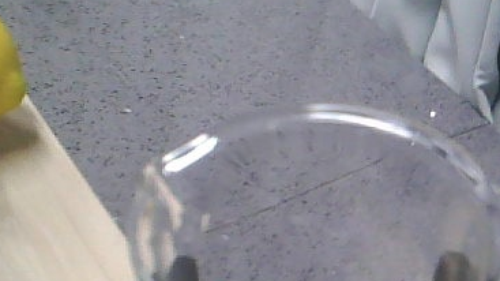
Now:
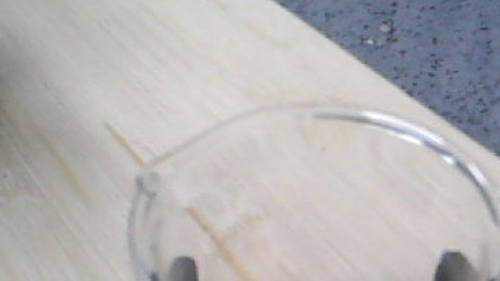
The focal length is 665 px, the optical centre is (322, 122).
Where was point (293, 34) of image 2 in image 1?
out of view
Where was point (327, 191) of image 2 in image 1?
out of view
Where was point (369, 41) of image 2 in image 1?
out of view
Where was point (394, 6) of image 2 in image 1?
out of view
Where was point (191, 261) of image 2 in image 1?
on the gripper
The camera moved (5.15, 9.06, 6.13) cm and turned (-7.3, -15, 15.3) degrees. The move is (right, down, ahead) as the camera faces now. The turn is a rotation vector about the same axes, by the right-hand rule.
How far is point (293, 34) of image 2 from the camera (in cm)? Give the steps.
Match in image 1: out of view, so can't triangulate
Estimated depth ≈ 21.4 cm
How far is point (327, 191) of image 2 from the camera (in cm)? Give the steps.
Match in image 1: out of view, so can't triangulate
Estimated depth ≈ 13.2 cm
